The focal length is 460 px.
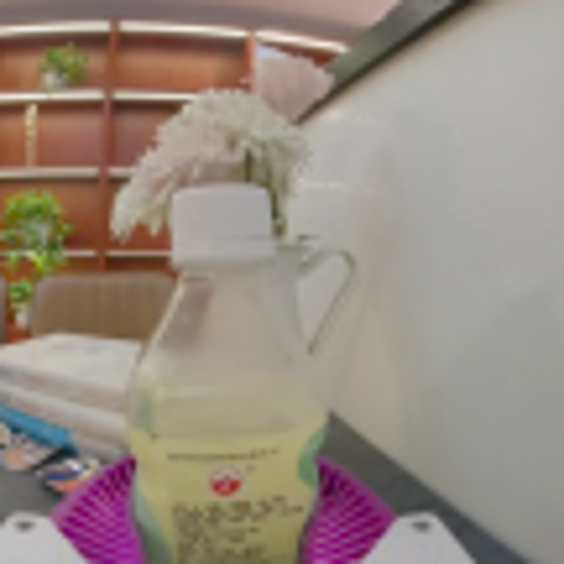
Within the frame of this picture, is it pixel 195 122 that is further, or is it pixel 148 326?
pixel 148 326

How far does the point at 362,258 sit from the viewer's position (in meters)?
0.491

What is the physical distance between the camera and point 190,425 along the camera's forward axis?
97 millimetres

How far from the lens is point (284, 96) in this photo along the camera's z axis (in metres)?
0.418

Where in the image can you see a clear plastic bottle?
(237, 446)

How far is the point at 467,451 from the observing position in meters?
0.313

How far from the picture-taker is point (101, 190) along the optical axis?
2.254 m

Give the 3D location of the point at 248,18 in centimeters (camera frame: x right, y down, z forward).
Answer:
(-15.7, -157.3, 240.2)

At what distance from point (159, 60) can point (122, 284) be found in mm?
1849

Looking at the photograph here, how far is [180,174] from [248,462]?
255 millimetres

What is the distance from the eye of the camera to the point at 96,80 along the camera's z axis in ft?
7.424

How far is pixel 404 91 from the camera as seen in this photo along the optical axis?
1.303 feet

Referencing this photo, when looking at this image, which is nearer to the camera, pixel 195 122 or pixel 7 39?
pixel 195 122

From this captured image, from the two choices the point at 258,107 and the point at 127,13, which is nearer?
the point at 258,107

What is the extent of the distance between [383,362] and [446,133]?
8.89 inches

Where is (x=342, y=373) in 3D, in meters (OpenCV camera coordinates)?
(0.073, 0.108, 0.535)

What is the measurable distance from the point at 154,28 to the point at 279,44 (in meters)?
0.759

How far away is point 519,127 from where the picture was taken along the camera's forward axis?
263mm
